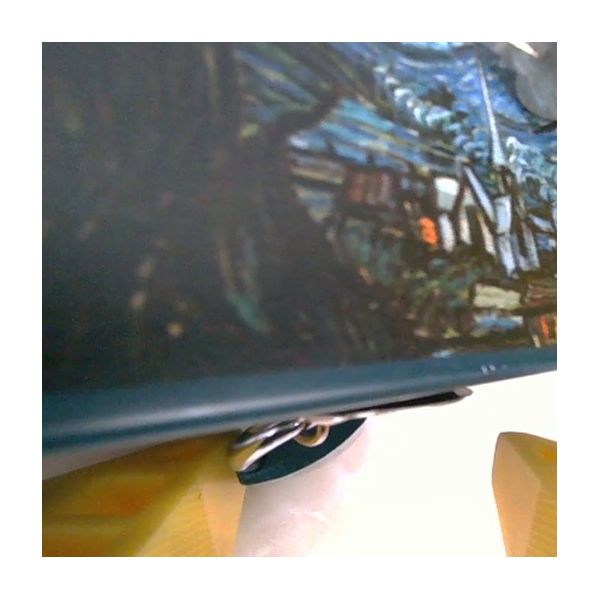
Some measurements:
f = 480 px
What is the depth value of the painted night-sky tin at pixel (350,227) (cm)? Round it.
4 cm.
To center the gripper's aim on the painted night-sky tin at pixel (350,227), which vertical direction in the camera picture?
Up.
